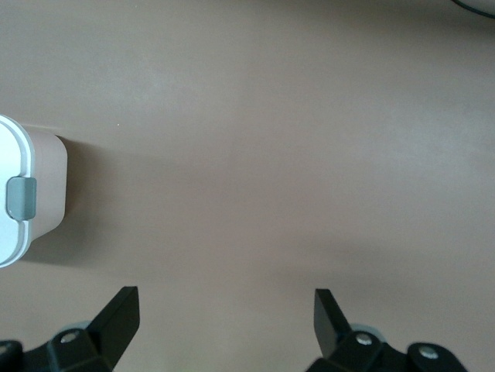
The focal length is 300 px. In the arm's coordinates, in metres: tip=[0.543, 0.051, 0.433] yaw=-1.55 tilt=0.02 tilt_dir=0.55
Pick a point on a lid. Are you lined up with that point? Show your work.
Lid: at (18, 186)
Spot straight below the gripper: (244, 195)
Offset right in the picture ≈ -0.321 m
Offset up in the picture ≈ 0.038 m
Picture right, in the arm's axes = (cos(yaw), sin(yaw)) = (cos(-1.55), sin(-1.55)) = (0.021, -1.000)
Picture up, in the arm's axes = (-sin(yaw), cos(yaw)) = (1.000, 0.021)
Move = offset right × picture right + offset up × picture up = -0.321 × (0.021, -1.000) + 0.038 × (1.000, 0.021) = (0.031, 0.322) m
Goal = tip + move = (0.543, 0.051) + (0.031, 0.322) = (0.574, 0.373) m
Distance to move = √(0.031² + 0.322²) = 0.323 m
Lined up (within 0.02 m)? 0.323 ≥ 0.02, so no
